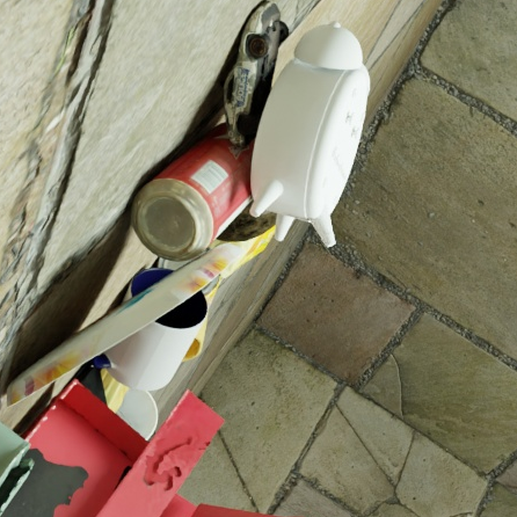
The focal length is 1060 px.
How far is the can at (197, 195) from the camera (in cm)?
85.5
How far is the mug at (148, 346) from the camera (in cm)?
102.8
